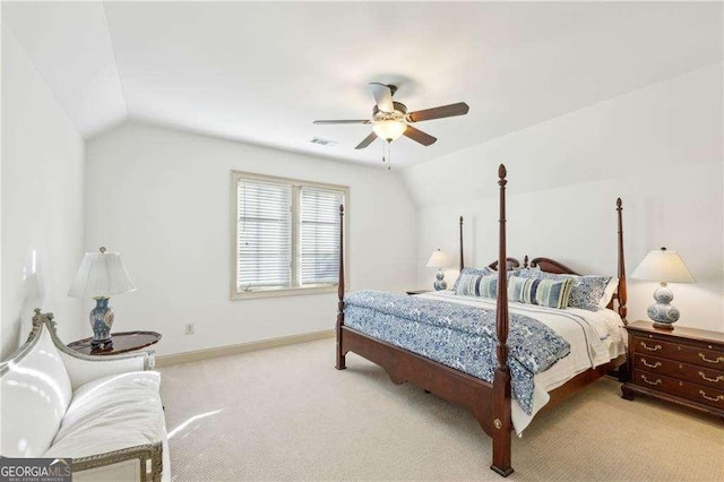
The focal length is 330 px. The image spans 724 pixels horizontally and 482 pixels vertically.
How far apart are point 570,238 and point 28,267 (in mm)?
4948

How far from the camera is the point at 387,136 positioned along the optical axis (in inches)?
108

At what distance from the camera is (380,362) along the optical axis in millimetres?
3188

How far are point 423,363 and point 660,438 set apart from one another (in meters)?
1.70

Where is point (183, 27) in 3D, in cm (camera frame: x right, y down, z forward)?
(-110, -132, 206)

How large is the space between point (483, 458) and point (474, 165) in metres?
3.57

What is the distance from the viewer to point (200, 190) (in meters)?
4.12

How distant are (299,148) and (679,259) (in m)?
4.22

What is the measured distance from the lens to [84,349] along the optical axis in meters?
2.45

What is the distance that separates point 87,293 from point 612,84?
170 inches

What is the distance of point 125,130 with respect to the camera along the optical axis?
12.0 ft

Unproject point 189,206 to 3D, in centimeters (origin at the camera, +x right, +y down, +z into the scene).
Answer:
(-208, -42, 404)

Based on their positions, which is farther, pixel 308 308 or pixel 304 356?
pixel 308 308

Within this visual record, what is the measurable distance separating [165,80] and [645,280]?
4.61 metres

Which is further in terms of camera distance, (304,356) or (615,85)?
(304,356)

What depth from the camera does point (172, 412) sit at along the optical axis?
109 inches

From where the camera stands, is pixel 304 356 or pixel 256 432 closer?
pixel 256 432

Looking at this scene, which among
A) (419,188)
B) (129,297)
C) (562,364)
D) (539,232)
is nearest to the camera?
(562,364)

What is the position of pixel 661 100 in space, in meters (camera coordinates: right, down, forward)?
(2.51, -1.18, 2.80)

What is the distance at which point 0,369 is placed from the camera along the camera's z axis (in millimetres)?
1372

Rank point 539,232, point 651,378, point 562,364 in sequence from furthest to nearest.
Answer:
point 539,232 → point 651,378 → point 562,364

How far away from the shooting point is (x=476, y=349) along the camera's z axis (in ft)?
7.55

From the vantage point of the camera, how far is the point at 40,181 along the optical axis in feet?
6.93
